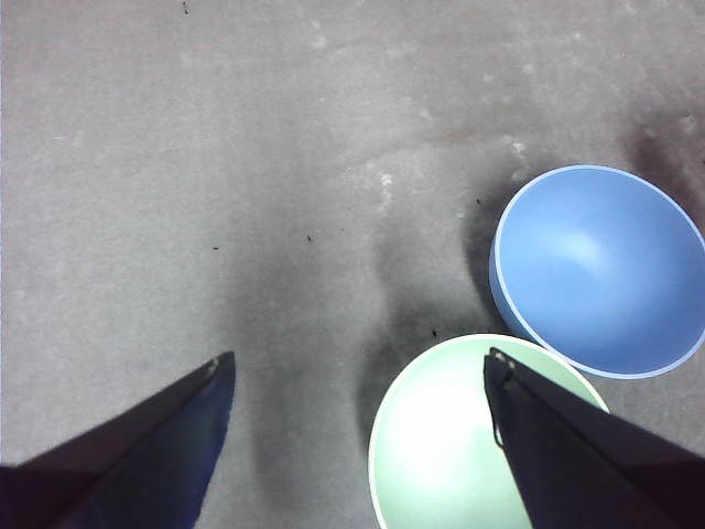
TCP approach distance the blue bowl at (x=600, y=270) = 249 mm.
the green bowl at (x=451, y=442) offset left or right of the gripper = 62 mm to the right.
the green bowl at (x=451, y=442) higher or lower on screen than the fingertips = Lower.
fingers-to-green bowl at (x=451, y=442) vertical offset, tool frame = 165 mm down.
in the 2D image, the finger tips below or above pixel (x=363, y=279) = Below.
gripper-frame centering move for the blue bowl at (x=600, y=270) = 186 mm to the right, 69 mm down.
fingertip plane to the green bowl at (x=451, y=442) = 168 mm.
